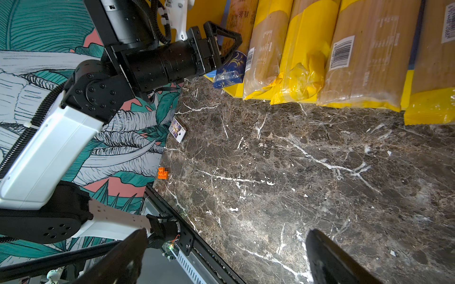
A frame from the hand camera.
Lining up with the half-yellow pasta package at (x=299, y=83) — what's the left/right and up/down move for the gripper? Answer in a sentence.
Depth aside, aligning with the half-yellow pasta package at (x=299, y=83) needs a move of 0.105 meters right and 0.060 meters up.

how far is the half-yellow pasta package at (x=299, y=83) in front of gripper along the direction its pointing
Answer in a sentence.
In the pointing direction, the distance still to close between the jaws and the half-yellow pasta package at (x=299, y=83) is 0.182 meters.

